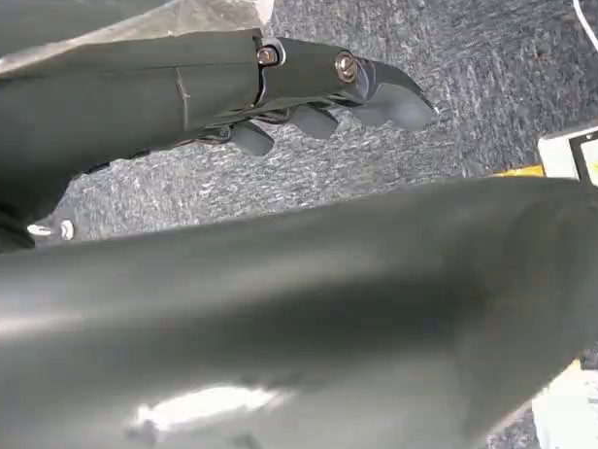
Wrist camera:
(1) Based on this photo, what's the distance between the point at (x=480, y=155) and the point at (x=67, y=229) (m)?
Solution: 0.943 m
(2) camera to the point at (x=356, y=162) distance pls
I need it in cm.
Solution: 66.9 cm
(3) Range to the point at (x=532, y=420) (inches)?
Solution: 21.9 in
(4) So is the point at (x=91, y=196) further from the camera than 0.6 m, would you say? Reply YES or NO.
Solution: YES
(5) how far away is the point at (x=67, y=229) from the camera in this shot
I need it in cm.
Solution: 103.0 cm
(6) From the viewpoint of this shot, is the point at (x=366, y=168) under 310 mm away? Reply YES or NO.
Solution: NO
